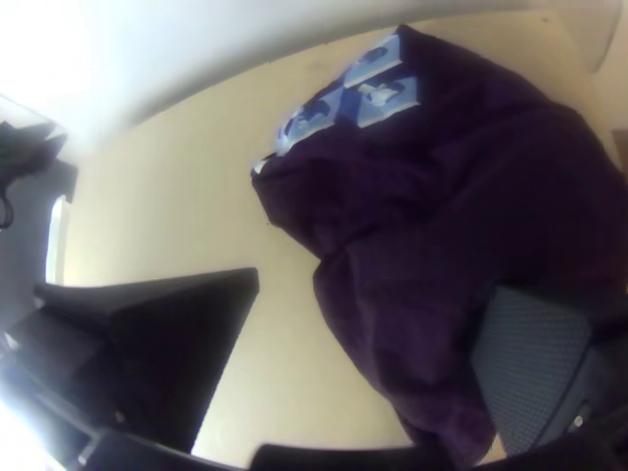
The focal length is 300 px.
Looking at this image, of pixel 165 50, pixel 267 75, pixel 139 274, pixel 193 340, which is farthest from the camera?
pixel 165 50

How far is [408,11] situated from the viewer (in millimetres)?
425

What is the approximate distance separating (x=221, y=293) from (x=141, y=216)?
45.8 cm

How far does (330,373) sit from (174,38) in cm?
70.8

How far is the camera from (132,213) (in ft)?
1.56

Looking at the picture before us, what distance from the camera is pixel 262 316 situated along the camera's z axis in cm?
30.4

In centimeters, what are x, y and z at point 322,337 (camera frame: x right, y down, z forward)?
(0.6, 9.5, 26.9)

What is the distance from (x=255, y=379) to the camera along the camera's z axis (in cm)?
29.7

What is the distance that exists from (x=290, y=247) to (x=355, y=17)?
466mm

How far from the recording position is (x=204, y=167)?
38.8 cm

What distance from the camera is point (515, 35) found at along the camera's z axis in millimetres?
213

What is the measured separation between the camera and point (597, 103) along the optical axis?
166 mm

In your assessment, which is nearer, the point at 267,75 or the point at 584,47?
the point at 584,47

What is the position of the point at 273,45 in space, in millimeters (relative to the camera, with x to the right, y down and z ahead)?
(-102, -409, 559)

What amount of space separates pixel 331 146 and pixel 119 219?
48.9cm

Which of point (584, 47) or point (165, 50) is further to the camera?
point (165, 50)

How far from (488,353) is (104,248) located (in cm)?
67.0

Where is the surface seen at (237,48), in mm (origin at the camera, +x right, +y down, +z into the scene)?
(-187, -412, 566)

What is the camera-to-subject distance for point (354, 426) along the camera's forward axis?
240 millimetres

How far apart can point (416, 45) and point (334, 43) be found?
159 millimetres

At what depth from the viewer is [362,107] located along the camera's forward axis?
0.696 feet

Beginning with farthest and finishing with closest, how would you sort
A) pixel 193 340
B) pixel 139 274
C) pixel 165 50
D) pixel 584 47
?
1. pixel 165 50
2. pixel 139 274
3. pixel 584 47
4. pixel 193 340
